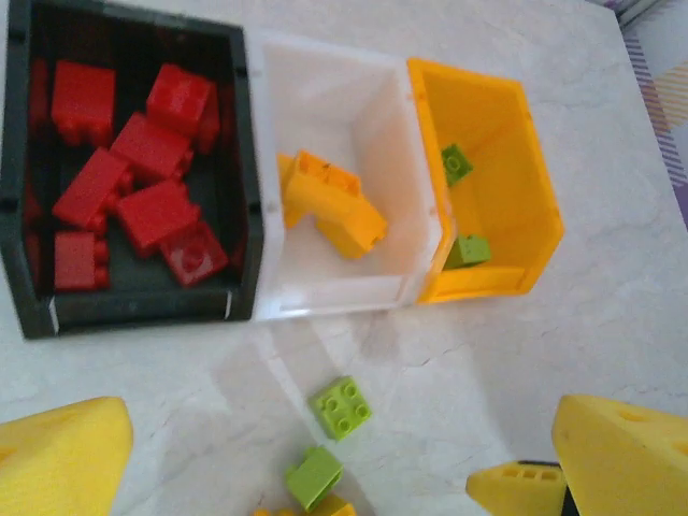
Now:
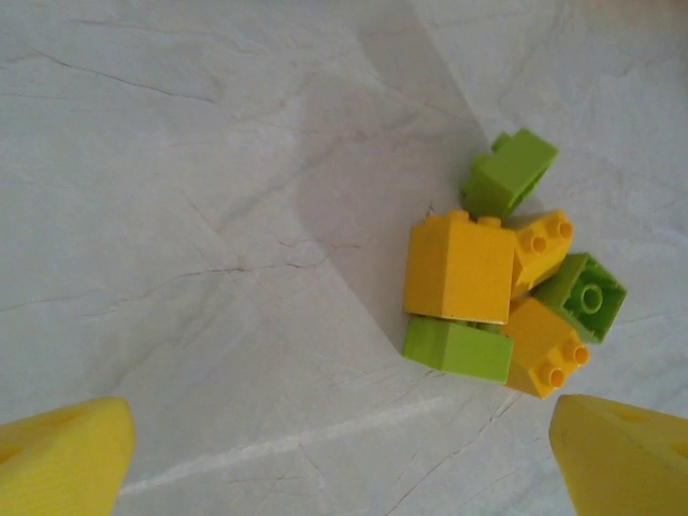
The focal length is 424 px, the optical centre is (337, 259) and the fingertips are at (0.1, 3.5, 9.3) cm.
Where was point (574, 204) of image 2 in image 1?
[383, 473]
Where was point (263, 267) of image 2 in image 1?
out of view
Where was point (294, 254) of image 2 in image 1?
out of view
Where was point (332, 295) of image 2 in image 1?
out of view
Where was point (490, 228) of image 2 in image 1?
out of view
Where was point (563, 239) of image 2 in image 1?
out of view
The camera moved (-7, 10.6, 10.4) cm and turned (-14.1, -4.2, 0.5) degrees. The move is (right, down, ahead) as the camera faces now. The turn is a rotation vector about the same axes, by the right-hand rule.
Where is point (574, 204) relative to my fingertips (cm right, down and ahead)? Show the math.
In image 1: (383, 473)
Lens distortion: small
Without the rotation = (383, 473) rotated by (14.1, 4.2, -0.5) degrees = (411, 355)
Parallax in x = 411 − 574 = -163 px
Pixels from centre = 411 − 337 = 74 px
Depth = (focal length × move right − pixels from centre × move ahead) ÷ parallax = (424 × (-7) − 74 × 10.4) ÷ (-163) = (-2968 − 769.6) ÷ (-163) = -3737.6 ÷ (-163) = 22.9 cm
Right of the camera = (x − centre x) × depth ÷ focal length = (574 − 337) × 22.9 ÷ 424 = 12.8 cm
Down from the camera = (y − centre y) × depth ÷ focal length = (204 − 259) × 22.9 ÷ 424 = -3.0 cm
From the fingertips = (right, down, depth) − fingertips = (12.8, -3.0, 22.9) − (0.1, 3.5, 9.3) = (12.7, -6.5, 13.6) cm
Would the fingertips close on that exact spot? no
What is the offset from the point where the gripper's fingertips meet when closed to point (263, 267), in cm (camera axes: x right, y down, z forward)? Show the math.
In image 1: out of view, so can't triangulate
Depth by eye ≈ 17.0 cm
Right of the camera = (x − centre x) × depth ÷ focal length = (263 − 337) × 17.0 ÷ 424 = -3.0 cm
Down from the camera = (y − centre y) × depth ÷ focal length = (267 − 259) × 17.0 ÷ 424 = 0.3 cm
From the fingertips = (right, down, depth) − fingertips = (-3.0, 0.3, 17.0) − (0.1, 3.5, 9.3) = (-3.1, -3.2, 7.7) cm
Would the fingertips close on that exact spot? no
